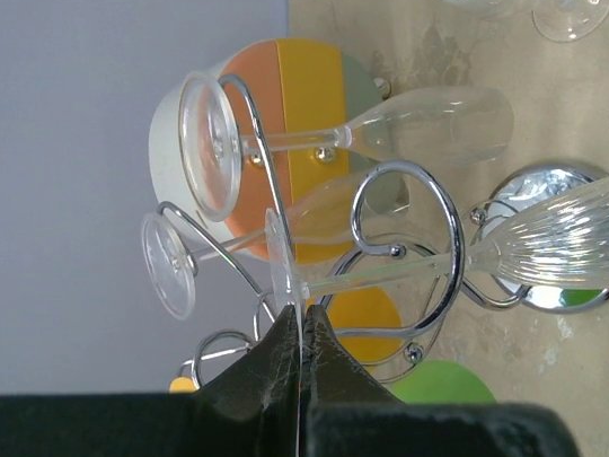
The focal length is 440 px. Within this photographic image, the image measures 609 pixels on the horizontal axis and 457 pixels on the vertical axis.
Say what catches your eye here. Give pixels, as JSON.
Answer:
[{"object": "wine glass rack", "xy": [544, 186]}]

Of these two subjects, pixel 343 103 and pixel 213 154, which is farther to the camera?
pixel 343 103

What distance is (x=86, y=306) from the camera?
1.964 feet

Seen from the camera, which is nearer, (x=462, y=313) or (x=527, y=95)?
(x=527, y=95)

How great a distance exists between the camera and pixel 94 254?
595 millimetres

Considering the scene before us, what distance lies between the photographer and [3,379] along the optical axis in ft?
1.827

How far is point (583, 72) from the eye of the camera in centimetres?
37.2

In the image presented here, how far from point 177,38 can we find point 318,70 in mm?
264

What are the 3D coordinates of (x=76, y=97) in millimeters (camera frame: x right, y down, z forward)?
(-278, -160, 553)

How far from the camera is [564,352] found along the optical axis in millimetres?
418

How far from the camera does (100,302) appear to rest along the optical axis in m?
0.610

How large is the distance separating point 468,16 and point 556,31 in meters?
0.095

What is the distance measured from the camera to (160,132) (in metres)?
0.493

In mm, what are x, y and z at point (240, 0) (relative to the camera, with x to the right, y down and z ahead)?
(-93, -333, 653)

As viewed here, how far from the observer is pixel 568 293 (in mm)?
388

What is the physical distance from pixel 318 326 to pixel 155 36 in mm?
586

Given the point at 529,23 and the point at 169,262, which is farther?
the point at 529,23

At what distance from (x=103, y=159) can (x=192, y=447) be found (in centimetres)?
61.1
